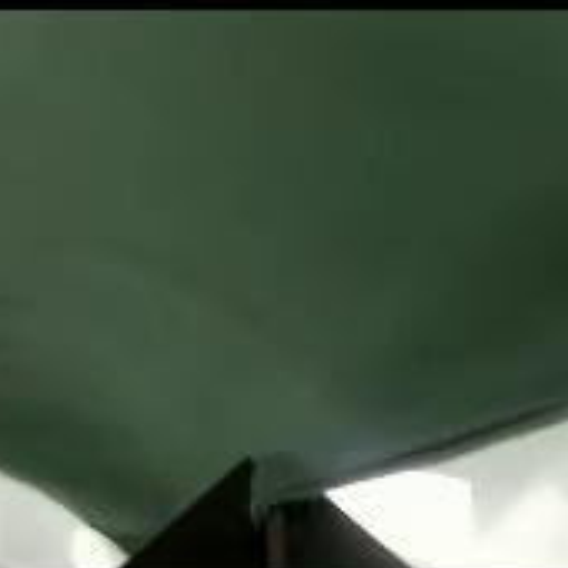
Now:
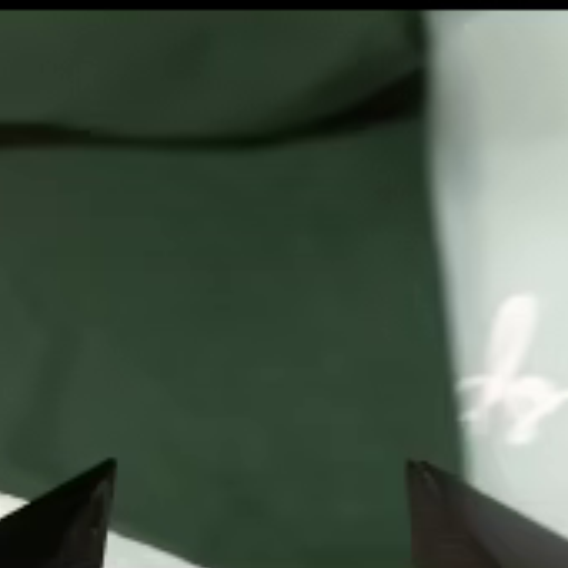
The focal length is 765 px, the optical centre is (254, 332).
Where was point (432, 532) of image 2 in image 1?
on the gripper
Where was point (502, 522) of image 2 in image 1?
on the gripper
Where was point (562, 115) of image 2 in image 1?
out of view
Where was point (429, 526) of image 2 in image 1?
on the gripper
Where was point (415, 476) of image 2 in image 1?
on the gripper
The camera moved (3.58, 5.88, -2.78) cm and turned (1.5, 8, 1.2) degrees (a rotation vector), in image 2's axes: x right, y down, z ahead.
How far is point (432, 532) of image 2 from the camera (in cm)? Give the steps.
Match in image 1: it moves with the camera, so can't triangulate
Depth by eye ≈ 17.6 cm
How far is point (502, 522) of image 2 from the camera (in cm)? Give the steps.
Match in image 1: it moves with the camera, so can't triangulate
Depth by eye ≈ 15.3 cm
